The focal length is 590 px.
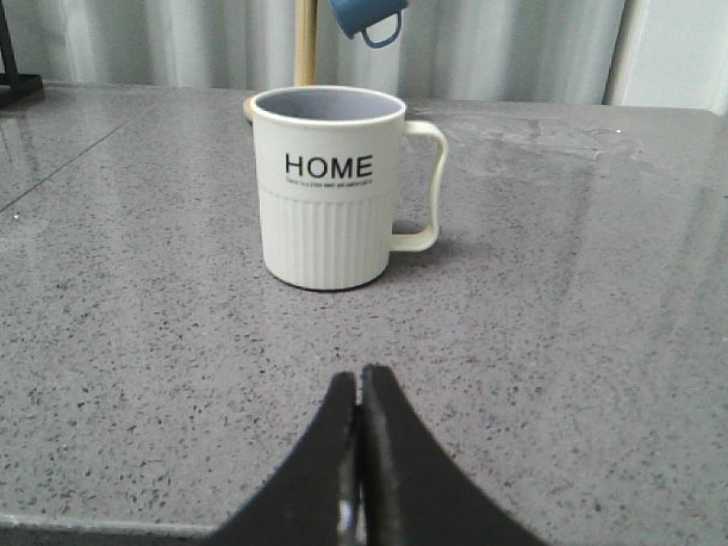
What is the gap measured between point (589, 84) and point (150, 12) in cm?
56.9

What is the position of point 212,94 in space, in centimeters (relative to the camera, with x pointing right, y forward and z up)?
(-18.7, 72.0, 22.0)

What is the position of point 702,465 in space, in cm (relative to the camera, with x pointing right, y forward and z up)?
(13.0, 23.1, -7.4)

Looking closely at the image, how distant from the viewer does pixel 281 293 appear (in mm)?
326

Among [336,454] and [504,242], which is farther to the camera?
[504,242]

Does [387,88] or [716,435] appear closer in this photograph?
[716,435]

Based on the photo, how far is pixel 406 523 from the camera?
0.216 ft

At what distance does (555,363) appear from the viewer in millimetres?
281

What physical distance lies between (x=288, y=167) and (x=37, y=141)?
1.186ft

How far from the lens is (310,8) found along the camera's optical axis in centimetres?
57.4

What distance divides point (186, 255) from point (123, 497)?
0.18m

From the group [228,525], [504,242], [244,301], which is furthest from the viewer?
[504,242]

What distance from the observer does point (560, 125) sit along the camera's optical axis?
2.171 ft

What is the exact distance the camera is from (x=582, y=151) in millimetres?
576

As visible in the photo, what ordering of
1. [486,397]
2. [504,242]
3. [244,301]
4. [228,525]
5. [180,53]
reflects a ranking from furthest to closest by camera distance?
[180,53] → [504,242] → [244,301] → [486,397] → [228,525]

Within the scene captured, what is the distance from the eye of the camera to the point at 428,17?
0.74 m

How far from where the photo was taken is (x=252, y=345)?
0.28 meters

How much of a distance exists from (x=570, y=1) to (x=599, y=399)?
622mm

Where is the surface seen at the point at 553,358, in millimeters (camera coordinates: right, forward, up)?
(91, 285, -41)

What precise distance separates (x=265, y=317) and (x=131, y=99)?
489mm

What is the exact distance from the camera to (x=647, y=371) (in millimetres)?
279

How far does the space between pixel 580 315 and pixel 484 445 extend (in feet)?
0.39

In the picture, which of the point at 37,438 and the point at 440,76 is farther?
the point at 440,76
